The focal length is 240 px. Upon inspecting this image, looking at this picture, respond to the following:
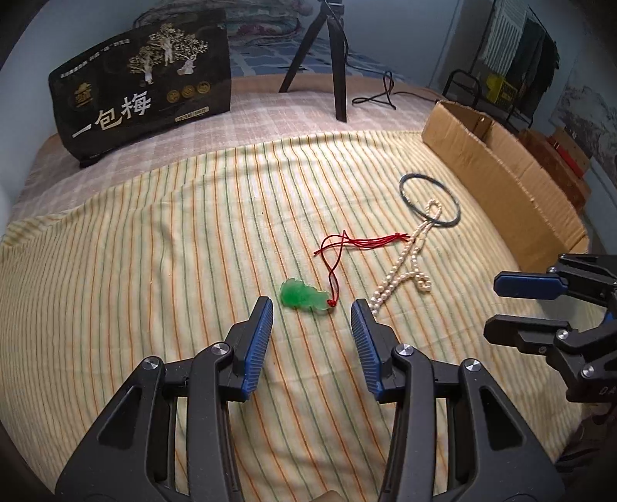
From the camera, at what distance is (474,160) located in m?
0.202

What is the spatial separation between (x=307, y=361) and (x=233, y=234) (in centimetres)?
9.7

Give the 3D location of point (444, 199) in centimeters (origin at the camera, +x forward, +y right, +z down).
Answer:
(21.4, 13.9, -4.6)

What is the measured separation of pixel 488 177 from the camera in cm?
19.0

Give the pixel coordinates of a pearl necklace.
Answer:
(405, 265)

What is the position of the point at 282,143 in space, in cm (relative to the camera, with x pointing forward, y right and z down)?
(22.3, -2.7, -10.0)

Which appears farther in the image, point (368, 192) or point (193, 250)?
point (368, 192)

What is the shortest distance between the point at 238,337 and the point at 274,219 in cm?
10.2

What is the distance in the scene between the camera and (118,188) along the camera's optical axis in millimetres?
165

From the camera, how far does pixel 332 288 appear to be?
147mm

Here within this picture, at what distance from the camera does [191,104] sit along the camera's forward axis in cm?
23.3

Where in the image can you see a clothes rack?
[517, 66]

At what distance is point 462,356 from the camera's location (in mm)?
126

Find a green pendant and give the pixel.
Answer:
(304, 296)

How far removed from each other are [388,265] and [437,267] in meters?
0.044

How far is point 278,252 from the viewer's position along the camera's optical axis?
0.157m

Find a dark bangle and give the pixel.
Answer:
(430, 199)

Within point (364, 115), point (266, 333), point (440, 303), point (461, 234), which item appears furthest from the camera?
point (364, 115)

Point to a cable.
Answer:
(382, 95)

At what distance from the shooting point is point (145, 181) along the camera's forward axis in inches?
6.96

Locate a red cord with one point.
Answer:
(371, 244)

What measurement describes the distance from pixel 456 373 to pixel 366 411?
2.57 inches

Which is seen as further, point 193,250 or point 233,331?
point 193,250
